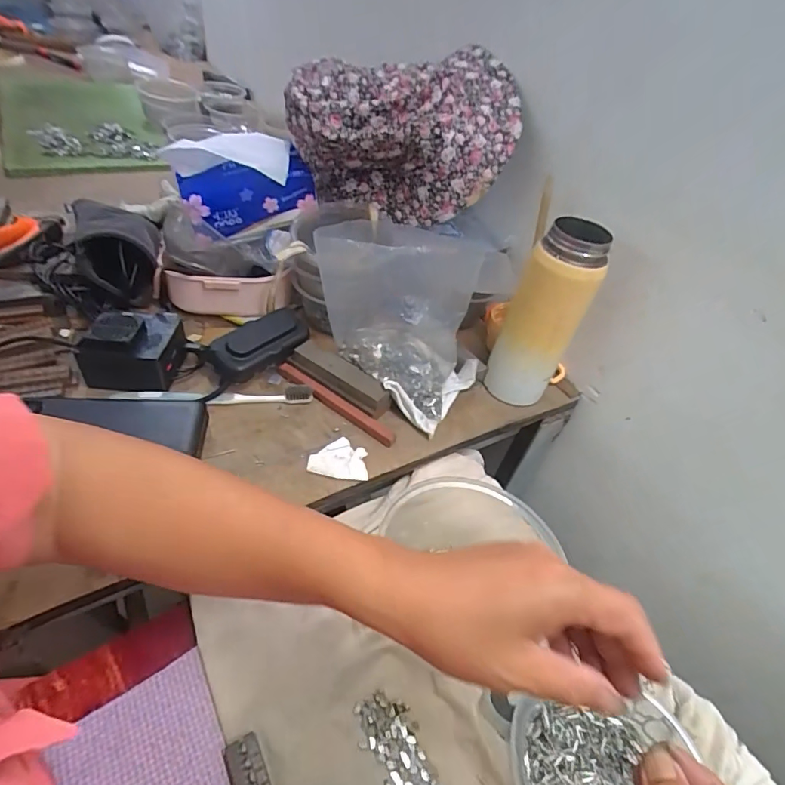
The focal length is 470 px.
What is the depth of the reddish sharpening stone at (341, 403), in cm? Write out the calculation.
Edges: (280, 365), (394, 442)
Actual span ≈ 13.8 cm
Apparent span = √((394 - 280)² + (442 - 365)²) = 138 px
Depth = focal length · actual span / apparent span = 470 · 13.8 / 138 = 47.0 cm
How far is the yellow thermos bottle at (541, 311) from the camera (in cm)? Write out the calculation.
Edges: (591, 220), (500, 401)
Actual span ≈ 20.4 cm
Apparent span = √((591 - 500)² + (401 - 220)²) = 203 px
Depth = focal length · actual span / apparent span = 470 · 20.4 / 203 = 47.2 cm
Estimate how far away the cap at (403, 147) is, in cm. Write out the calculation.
Edges: (287, 127), (523, 127)
Actual span ≈ 26.4 cm
Apparent span = 523 - 287 = 236 px
Depth = focal length · actual span / apparent span = 470 · 26.4 / 236 = 52.6 cm
